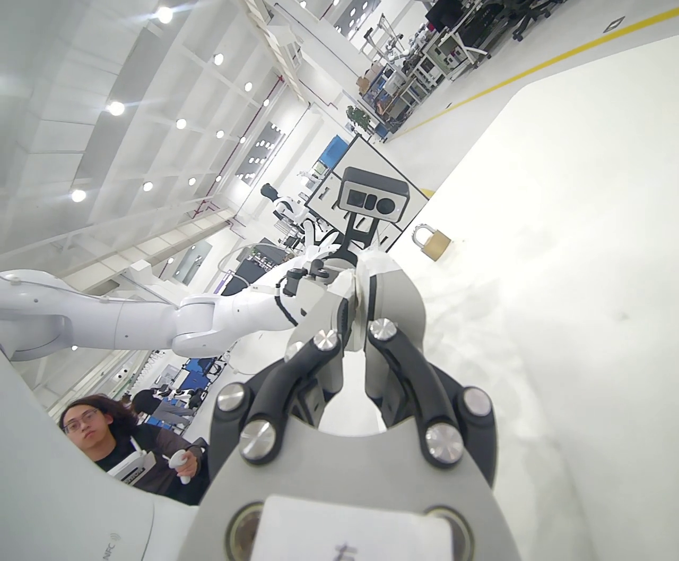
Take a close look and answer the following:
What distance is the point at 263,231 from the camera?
577.8cm

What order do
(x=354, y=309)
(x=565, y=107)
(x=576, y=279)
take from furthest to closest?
(x=565, y=107), (x=576, y=279), (x=354, y=309)

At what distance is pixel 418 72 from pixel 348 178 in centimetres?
561.5

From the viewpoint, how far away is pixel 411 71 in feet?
14.719

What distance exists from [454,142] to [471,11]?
7.105 ft

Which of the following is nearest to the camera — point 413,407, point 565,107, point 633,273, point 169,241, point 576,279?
point 413,407

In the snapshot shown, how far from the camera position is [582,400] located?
164 millimetres

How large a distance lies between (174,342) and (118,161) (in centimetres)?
454.9

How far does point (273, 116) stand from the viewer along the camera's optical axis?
5.582 meters

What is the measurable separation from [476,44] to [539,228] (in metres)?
4.757

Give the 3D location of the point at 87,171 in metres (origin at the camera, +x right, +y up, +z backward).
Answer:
(-3.503, 1.293, -3.086)

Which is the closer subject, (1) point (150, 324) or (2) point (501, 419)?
(2) point (501, 419)

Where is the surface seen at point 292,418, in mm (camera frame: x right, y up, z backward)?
(-15, -40, -66)

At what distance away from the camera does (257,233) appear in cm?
579.5

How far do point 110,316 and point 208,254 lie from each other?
589.9cm

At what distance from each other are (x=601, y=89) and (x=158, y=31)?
14.602 feet

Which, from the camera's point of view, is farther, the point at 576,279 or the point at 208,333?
the point at 208,333

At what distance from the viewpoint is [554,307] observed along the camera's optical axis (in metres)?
0.218

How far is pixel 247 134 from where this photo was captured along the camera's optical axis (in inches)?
219.22

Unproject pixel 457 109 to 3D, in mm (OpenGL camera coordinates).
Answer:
(1383, 2013, -3182)

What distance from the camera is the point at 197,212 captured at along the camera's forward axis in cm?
569.5

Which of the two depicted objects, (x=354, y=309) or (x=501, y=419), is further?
(x=501, y=419)

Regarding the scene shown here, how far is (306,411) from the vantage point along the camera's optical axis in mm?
77
